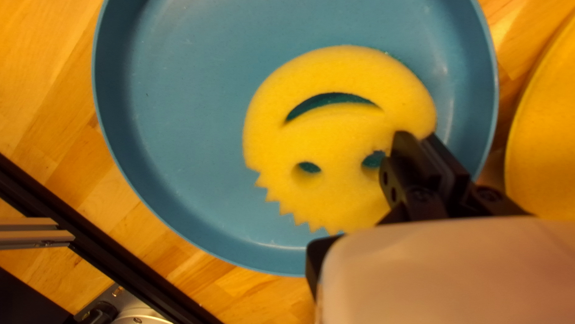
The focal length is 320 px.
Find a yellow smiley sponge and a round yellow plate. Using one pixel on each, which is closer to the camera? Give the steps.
Yellow smiley sponge: at (308, 148), depth ~ 16.4 cm
Round yellow plate: at (540, 155), depth ~ 20.2 cm
Depths: 16.4 < 20.2
Closer: yellow smiley sponge
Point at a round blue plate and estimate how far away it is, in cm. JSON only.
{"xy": [188, 53], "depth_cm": 20.8}
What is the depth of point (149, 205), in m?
0.24
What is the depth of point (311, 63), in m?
0.14
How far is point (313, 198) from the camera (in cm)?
18.0
